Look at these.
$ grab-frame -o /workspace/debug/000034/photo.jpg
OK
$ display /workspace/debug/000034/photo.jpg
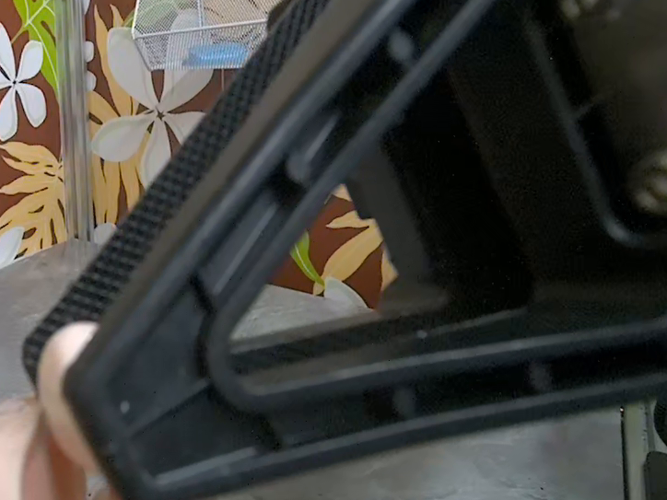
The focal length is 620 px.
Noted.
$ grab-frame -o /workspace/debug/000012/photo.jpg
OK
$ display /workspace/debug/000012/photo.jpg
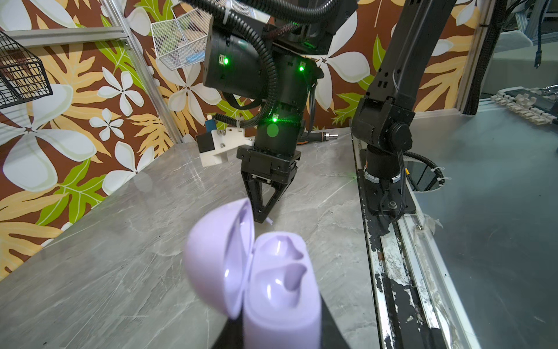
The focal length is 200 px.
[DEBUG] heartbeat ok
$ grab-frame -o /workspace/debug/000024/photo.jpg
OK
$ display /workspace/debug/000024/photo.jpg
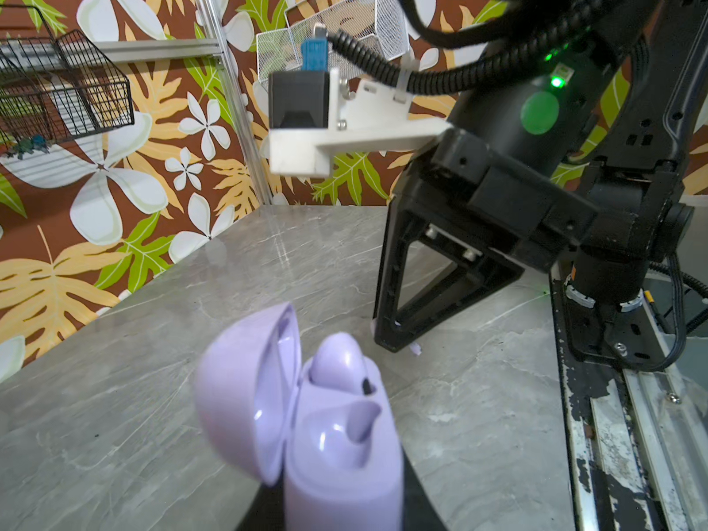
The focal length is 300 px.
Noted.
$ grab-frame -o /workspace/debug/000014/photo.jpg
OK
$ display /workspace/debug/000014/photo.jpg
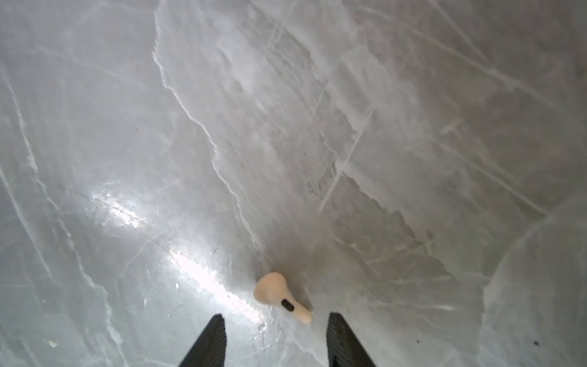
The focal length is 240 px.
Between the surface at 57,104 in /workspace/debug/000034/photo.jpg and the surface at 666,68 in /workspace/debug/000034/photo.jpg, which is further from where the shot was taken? the surface at 57,104 in /workspace/debug/000034/photo.jpg
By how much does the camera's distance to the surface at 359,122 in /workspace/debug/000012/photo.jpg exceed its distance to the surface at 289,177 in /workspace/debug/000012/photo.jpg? 106 millimetres
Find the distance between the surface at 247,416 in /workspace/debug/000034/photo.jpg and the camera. 63 millimetres
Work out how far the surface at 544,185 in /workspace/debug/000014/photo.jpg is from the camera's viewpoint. 128 millimetres
